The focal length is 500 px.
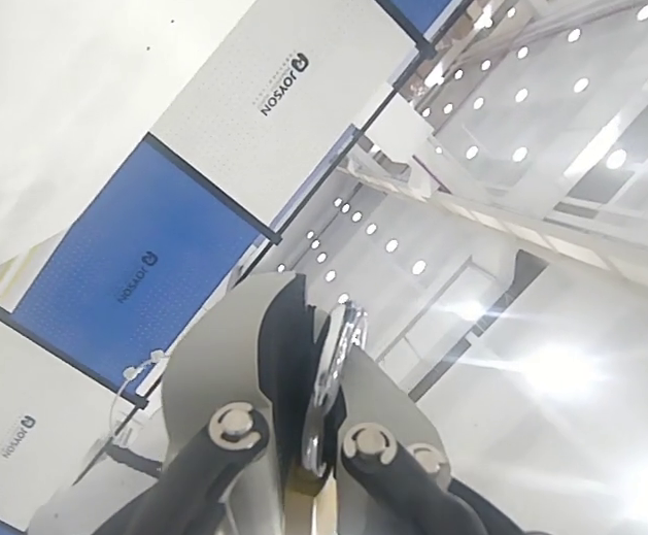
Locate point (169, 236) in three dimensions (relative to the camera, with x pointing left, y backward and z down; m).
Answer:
(0.948, -3.055, -0.189)

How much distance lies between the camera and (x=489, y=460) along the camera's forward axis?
5.948 meters

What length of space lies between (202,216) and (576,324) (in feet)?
15.874

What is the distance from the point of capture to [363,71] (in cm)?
292.6

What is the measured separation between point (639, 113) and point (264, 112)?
4.071 metres

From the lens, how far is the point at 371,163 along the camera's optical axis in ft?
25.272

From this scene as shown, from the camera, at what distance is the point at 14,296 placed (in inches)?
118.27

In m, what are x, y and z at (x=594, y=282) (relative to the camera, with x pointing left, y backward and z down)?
(-3.240, -5.852, 0.180)

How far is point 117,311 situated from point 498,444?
4932mm

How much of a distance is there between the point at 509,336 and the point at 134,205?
513.0cm

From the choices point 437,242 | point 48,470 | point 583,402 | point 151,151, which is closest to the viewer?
point 151,151

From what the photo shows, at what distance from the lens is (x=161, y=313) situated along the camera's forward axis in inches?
126.19

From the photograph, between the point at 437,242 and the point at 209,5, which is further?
the point at 437,242

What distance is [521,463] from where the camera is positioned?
582.5cm

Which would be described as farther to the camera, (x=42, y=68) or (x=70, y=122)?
(x=70, y=122)

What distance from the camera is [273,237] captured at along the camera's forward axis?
10.232 ft

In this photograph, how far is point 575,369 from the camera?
5.815 metres

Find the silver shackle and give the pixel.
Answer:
[333, 362]
